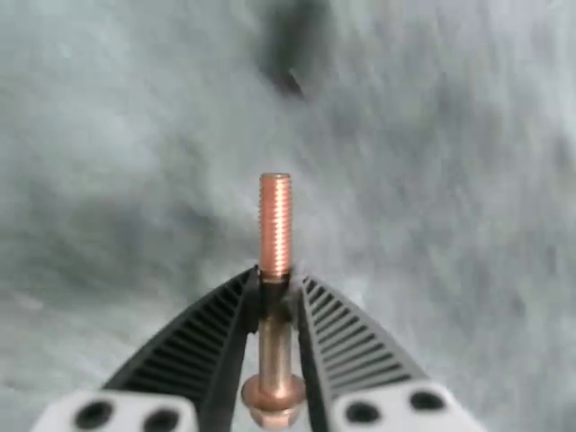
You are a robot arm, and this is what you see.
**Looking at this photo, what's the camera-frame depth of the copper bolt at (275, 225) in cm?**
12.4 cm

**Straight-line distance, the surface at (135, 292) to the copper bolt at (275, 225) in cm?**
8.6 cm

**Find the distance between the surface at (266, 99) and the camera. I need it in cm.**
16.8 cm

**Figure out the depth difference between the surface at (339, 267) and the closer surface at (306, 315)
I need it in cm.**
6.7 cm

